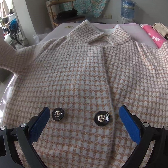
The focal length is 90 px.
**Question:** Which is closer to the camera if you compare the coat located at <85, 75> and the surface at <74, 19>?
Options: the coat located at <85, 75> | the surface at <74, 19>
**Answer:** the coat located at <85, 75>

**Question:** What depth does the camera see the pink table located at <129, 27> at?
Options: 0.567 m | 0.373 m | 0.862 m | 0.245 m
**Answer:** 0.373 m

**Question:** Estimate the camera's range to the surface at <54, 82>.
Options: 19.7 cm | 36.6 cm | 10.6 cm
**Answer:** 19.7 cm

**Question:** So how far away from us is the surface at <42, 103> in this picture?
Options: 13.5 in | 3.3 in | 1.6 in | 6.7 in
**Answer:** 6.7 in

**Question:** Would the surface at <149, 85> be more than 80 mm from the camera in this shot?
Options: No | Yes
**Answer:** Yes

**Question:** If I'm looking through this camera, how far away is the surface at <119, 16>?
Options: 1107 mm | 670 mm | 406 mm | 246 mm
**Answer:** 1107 mm

